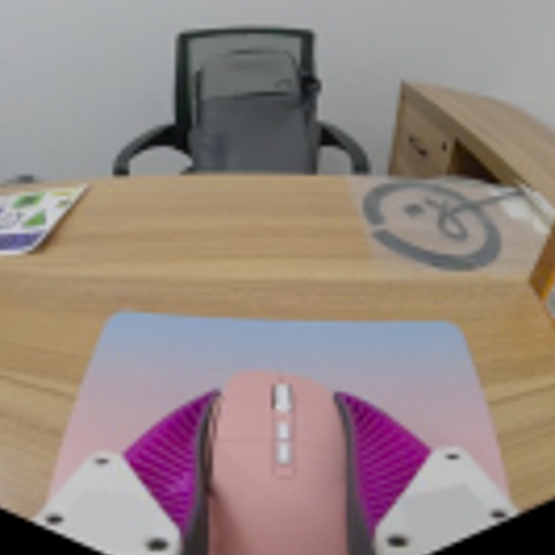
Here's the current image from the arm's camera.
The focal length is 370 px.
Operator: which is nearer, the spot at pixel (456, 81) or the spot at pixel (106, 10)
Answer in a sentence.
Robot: I'd say the spot at pixel (106, 10).
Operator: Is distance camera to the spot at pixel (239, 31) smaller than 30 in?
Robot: No.
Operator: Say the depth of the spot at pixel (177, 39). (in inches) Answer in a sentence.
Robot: It's 35.8 in away.
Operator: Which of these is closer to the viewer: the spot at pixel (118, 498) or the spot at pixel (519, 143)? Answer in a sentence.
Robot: It's the spot at pixel (118, 498).
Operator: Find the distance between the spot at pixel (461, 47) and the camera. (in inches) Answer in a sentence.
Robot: I'd say 46.6 in.
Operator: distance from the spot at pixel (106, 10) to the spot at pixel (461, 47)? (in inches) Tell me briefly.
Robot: roughly 59.4 in
